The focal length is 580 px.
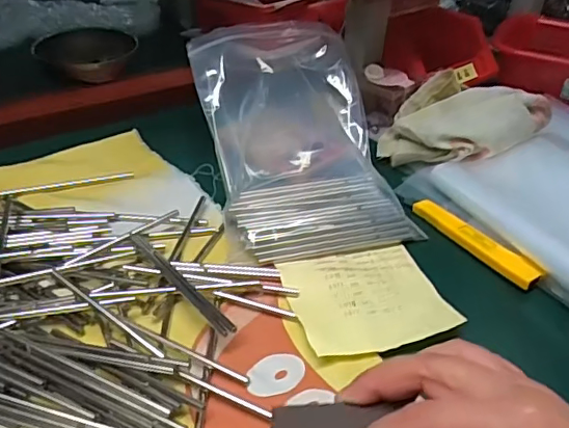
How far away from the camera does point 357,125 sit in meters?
0.515

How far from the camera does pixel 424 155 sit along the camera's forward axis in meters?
0.509

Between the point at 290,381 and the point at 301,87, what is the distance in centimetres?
27.4

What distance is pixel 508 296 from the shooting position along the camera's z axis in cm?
40.7

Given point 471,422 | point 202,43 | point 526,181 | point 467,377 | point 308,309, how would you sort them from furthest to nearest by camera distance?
point 202,43
point 526,181
point 308,309
point 467,377
point 471,422

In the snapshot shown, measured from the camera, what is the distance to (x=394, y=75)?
56.1cm

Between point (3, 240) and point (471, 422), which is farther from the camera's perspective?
point (3, 240)

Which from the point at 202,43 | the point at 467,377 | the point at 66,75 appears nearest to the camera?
the point at 467,377

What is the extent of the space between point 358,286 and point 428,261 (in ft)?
0.241

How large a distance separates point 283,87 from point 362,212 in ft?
0.481

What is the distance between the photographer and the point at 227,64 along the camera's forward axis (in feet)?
1.696

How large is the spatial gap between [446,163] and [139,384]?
1.032 ft

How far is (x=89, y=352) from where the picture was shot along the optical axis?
343 millimetres

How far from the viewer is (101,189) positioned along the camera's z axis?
0.490 metres

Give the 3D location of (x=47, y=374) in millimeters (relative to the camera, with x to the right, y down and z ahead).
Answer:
(-136, 92, 331)

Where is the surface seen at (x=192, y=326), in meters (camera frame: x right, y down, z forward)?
(-0.059, 0.072, 0.368)

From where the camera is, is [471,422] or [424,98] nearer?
[471,422]

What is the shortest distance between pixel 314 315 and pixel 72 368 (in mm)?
149

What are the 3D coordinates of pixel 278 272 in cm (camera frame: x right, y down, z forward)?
(-0.4, 4.1, 40.3)

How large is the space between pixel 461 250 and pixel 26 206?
34.3cm

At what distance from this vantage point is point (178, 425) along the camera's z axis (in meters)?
0.306

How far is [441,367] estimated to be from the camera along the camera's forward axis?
0.262 m
